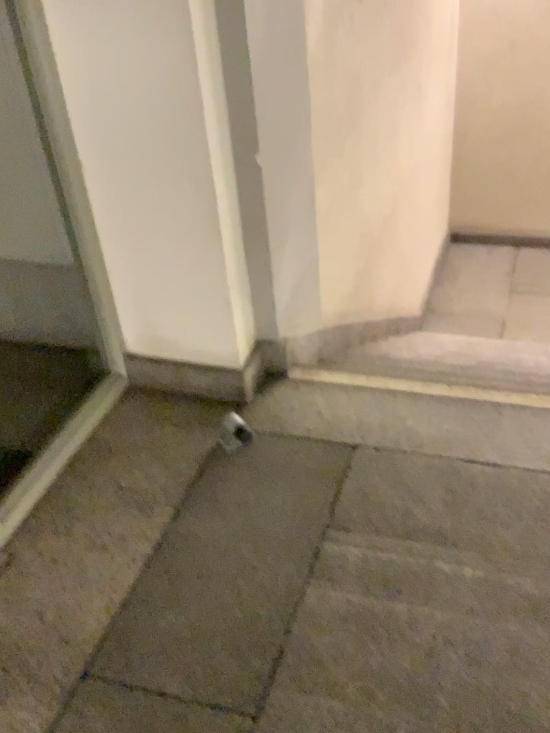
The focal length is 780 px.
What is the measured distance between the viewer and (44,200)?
2.18 m

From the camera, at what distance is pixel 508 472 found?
6.14 feet

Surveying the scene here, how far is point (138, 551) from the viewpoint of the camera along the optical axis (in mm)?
1778

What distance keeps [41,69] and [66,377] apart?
0.94m

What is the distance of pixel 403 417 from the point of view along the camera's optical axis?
2067 millimetres

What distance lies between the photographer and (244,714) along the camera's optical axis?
1.41 meters

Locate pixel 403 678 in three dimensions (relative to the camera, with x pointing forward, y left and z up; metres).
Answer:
(1.44, -0.24, -0.58)

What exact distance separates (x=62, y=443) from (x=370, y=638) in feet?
3.30

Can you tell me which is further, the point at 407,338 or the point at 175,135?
the point at 407,338

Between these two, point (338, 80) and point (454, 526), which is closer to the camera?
point (454, 526)

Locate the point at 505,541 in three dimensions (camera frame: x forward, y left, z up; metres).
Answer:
(1.69, -0.51, -0.38)

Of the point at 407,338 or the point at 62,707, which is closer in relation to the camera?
the point at 62,707

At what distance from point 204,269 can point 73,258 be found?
0.41 metres

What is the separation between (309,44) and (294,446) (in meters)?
1.20

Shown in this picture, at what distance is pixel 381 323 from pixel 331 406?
1.75m

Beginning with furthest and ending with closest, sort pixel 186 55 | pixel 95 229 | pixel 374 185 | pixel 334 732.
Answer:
1. pixel 374 185
2. pixel 95 229
3. pixel 186 55
4. pixel 334 732

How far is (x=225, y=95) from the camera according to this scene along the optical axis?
1.80 metres

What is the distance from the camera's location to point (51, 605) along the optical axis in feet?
5.47

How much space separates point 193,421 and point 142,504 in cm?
33

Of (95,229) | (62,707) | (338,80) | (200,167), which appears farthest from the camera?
(338,80)

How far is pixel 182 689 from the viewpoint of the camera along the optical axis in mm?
1465

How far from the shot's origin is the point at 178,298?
80.7 inches

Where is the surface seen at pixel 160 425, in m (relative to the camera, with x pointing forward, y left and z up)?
(2.16, 0.32, -0.16)
